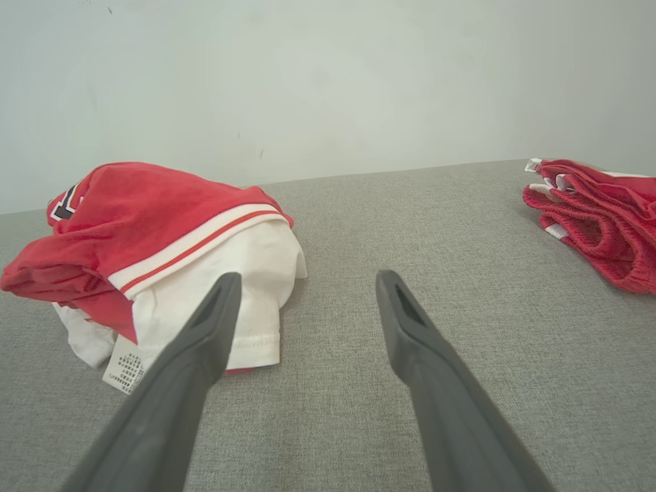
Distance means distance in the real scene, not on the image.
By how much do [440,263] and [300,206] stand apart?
17.1 cm

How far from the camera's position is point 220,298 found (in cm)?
9.5

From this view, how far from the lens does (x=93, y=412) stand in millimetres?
183

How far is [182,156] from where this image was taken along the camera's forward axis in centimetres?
62.9

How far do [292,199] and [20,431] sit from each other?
306 mm

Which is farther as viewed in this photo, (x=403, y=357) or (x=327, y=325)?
(x=327, y=325)

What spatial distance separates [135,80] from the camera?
56.9cm

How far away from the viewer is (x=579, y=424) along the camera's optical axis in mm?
159

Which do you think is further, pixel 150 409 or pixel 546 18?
pixel 546 18

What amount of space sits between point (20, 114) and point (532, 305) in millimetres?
831

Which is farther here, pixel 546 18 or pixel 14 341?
pixel 546 18

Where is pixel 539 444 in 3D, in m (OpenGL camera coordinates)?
(0.102, -0.095, -0.153)

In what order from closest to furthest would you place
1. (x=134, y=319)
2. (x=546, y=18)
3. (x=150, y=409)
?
(x=150, y=409) → (x=134, y=319) → (x=546, y=18)

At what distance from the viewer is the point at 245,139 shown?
616 millimetres

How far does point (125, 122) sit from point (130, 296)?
558 millimetres

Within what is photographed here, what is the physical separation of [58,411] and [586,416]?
11.57 inches

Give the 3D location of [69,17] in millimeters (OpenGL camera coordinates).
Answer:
(-405, 360, -525)

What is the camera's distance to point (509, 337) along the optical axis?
0.202m

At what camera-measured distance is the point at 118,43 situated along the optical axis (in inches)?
21.35

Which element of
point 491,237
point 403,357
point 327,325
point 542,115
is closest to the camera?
point 403,357

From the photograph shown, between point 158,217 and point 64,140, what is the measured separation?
605mm

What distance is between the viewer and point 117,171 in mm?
191

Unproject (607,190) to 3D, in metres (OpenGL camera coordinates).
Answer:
(0.205, 0.041, -0.247)
